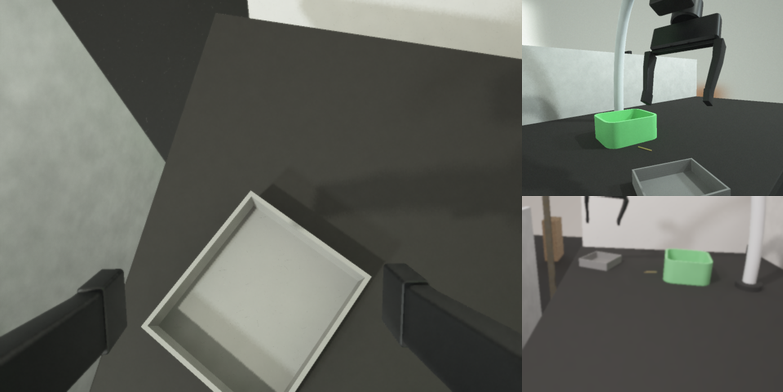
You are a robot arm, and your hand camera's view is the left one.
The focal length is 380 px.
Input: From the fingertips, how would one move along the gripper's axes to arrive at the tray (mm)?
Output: right: 2, down: 65, forward: 141
